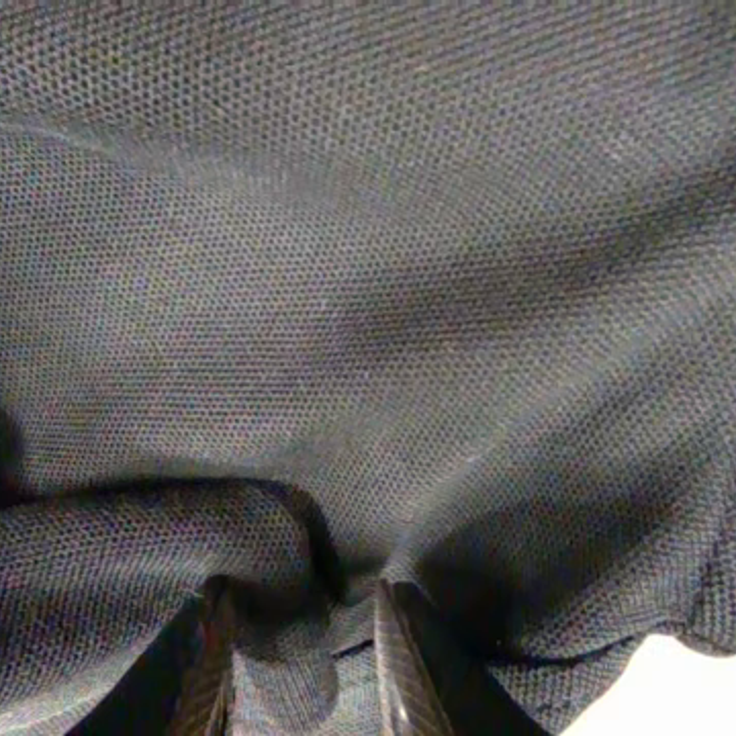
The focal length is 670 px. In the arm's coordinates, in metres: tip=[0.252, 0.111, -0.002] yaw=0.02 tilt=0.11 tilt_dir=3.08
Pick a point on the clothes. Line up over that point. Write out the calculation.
Clothes: at (283, 307)
Going straight down, the gripper lands at: (327, 551)
Gap right in the image ~ -0.007 m
Gap up in the image ~ 0.040 m
Image right, in the arm's axes = (cos(yaw), sin(yaw)) = (cos(0.02), sin(0.02)) = (1.000, 0.020)
Image up, in the arm's axes = (-sin(yaw), cos(yaw)) = (-0.020, 1.000)
Move = gap right * image right + gap up * image up = -0.007 * (1.000, 0.020) + 0.040 * (-0.020, 1.000) = (-0.008, 0.040) m
Goal = tip + move = (0.252, 0.111) + (-0.008, 0.040) = (0.244, 0.151) m
Length of the move = sqrt((-0.008)**2 + 0.040**2) = 0.041 m
Lined up before the move (within 0.02 m)? 0.041 >= 0.02, so no
